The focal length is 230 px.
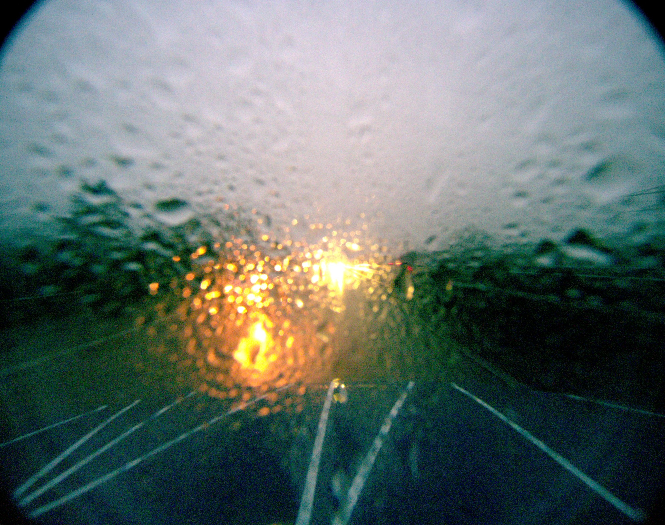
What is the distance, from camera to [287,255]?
6383cm

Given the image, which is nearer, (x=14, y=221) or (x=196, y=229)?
(x=14, y=221)

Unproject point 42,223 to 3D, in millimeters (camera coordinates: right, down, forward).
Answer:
(-35851, -5142, 28714)

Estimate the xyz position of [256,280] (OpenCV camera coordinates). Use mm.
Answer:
(-2977, 582, 8961)

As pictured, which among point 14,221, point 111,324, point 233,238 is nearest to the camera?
point 111,324

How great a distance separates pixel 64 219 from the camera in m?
36.6

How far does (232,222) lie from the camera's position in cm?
3902

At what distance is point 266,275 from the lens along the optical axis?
9049 mm

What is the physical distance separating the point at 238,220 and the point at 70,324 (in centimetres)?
3476

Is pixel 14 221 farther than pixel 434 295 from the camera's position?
Yes

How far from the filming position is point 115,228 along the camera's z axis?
40069mm

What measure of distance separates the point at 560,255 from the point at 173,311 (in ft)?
102

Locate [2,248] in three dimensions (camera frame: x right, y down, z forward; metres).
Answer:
(-23.41, -1.17, 16.50)

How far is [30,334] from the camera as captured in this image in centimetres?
629

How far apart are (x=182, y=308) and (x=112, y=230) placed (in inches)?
1827

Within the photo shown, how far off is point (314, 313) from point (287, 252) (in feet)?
191

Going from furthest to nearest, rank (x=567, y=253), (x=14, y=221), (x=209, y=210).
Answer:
(x=209, y=210), (x=567, y=253), (x=14, y=221)

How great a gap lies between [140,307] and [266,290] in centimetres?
549

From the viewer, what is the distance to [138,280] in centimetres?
1349

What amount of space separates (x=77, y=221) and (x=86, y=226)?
1.22 metres

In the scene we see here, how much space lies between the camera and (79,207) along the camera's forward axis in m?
36.1

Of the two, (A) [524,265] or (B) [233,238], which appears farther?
(B) [233,238]

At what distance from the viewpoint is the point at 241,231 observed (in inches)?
1374
